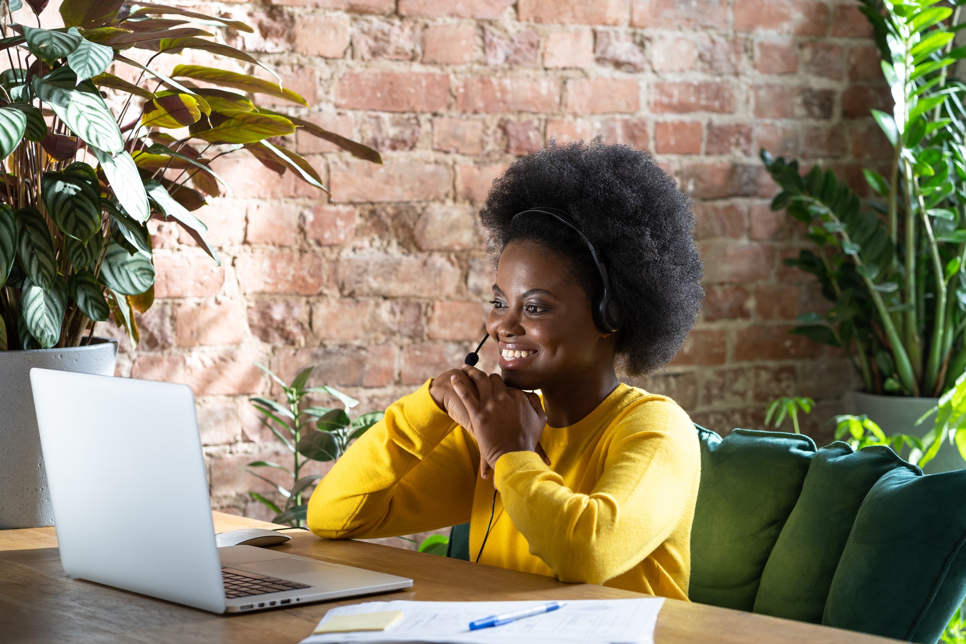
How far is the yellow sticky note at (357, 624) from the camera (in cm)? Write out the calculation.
Opposite edges: (319, 625), (398, 619)
True span parallel to the image plane ≈ 9.3 cm
Span in pixels = √((398 - 319)² + (625 - 619)²) = 79 px
Focal length ≈ 2270 px
Depth = focal length · true span / span in pixels = 2270 · 9.3 / 79 = 267.2 cm
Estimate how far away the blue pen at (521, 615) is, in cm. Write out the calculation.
Opposite edges: (468, 627), (564, 604)
True span parallel to the image plane ≈ 11.6 cm
Span in pixels = √((564 - 468)² + (627 - 604)²) = 99 px
Depth = focal length · true span / span in pixels = 2270 · 11.6 / 99 = 266.0 cm
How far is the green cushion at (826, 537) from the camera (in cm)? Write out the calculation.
Opposite edges: (867, 447), (776, 616)
True span parallel to the image plane ≈ 25.9 cm
Span in pixels = √((867 - 776)² + (616 - 447)²) = 192 px
Depth = focal length · true span / span in pixels = 2270 · 25.9 / 192 = 306.2 cm
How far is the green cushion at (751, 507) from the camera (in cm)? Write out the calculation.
Opposite edges: (756, 430), (747, 611)
True span parallel to the image plane ≈ 25.2 cm
Span in pixels = √((756 - 747)² + (611 - 430)²) = 181 px
Depth = focal length · true span / span in pixels = 2270 · 25.2 / 181 = 316.0 cm
